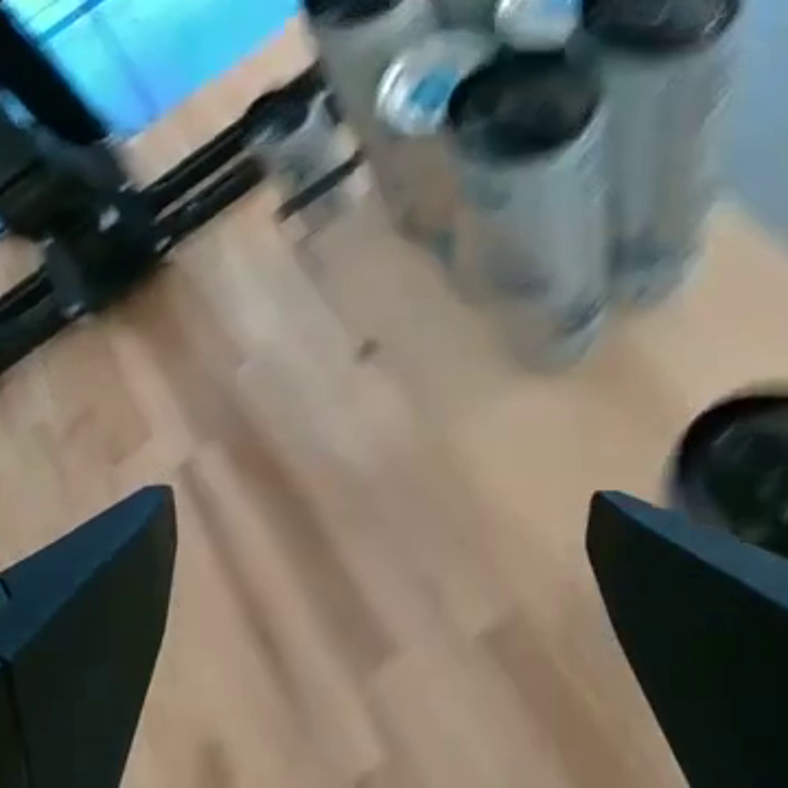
Operator: Is the statement 'the lid located at <526, 99> is to the left of the gripper, as the camera sees it' false or true?
Robot: false
Operator: Taking x to grow rightward, would the offset dx = x_centre - x_object for the lid located at <526, 99> be positive or negative?
Robot: negative
